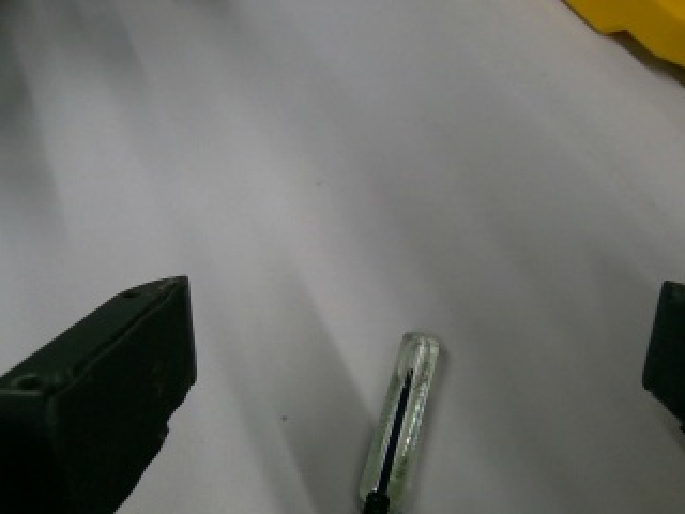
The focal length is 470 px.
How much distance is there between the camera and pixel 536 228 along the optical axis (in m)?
0.136

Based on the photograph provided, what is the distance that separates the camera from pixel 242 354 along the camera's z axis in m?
0.132

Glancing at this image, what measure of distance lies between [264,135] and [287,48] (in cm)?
4.2

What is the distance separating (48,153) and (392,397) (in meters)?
0.149

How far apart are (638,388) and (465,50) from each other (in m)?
0.126

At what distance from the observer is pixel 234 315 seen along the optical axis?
0.449ft

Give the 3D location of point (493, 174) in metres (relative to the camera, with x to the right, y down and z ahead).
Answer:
(0.048, -0.026, 0.145)

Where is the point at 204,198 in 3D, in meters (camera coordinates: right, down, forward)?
(-0.045, -0.019, 0.155)

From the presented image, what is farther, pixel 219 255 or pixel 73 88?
pixel 73 88

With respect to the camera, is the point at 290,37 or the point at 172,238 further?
the point at 290,37

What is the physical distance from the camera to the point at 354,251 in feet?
0.461

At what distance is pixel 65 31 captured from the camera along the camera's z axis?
0.199 metres

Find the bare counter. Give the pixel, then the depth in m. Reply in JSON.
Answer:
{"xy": [347, 161], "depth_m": 0.154}

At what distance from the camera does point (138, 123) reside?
6.80 inches

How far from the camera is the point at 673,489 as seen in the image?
0.344 feet

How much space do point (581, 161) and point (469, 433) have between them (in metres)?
0.092

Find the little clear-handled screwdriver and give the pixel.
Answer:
(403, 420)

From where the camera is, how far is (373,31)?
178 mm

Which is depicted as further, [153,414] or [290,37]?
[290,37]
